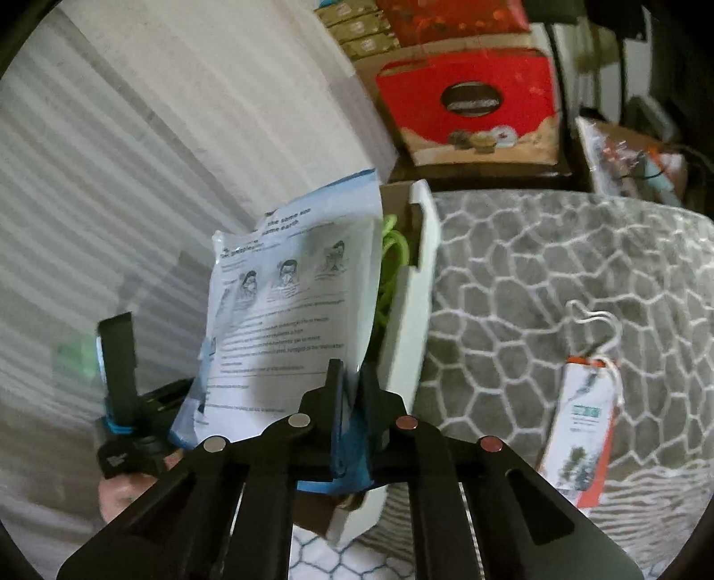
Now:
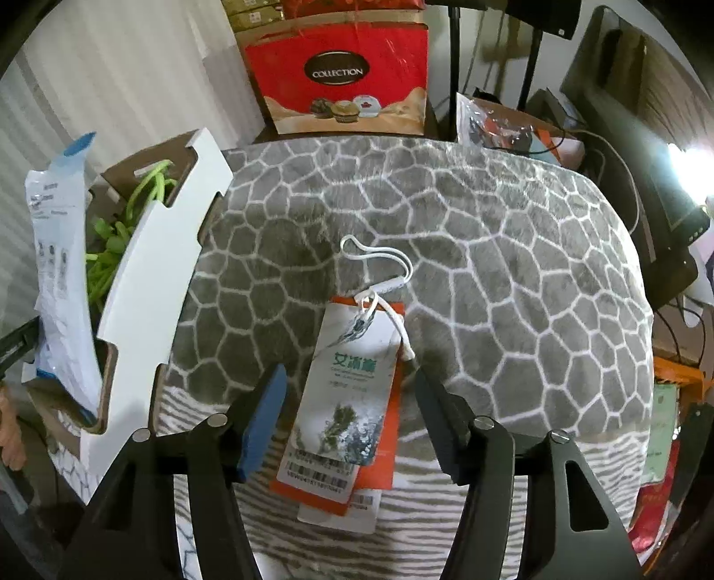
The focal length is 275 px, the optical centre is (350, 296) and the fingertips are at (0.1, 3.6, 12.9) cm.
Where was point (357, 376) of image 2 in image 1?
[588, 422]
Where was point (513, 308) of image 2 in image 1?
[675, 357]
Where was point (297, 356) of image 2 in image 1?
[542, 410]
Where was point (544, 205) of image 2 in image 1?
[687, 257]
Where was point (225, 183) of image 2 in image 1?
[438, 236]
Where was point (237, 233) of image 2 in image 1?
[468, 292]
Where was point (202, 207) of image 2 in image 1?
[431, 266]
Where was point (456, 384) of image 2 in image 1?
[643, 421]
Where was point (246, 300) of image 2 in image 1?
[492, 362]
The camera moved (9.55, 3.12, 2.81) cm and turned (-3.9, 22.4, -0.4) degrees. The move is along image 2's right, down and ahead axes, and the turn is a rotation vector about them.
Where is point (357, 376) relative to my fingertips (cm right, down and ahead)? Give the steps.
Same point in image 1: (588, 422)
Lens distortion: too large to triangulate
Depth by eye ≈ 14.4 cm
Right of the camera = (x - centre x) * depth / focal length = (357 - 350) * 14.4 / 275 = 0.4 cm
Down from the camera = (y - centre y) * depth / focal length = (376 - 296) * 14.4 / 275 = 4.2 cm
From the fingertips = (right, down, depth) - fingertips = (0.4, 4.2, 14.4) - (0.1, 3.6, 12.9) = (0.3, 0.6, 1.5) cm
Between the fingers? maybe
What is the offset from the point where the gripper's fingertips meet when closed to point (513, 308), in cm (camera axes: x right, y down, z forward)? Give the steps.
Same point in image 1: (675, 357)
Lens distortion: too large to triangulate
Depth by eye ≈ 14.8 cm
Right of the camera ≈ 10.1 cm
Down from the camera ≈ 0.8 cm
From the fingertips = (right, down, depth) - fingertips = (10.1, 0.8, 14.8) - (0.1, 3.6, 12.9) = (10.0, -2.8, 1.9) cm
Between the fingers? no
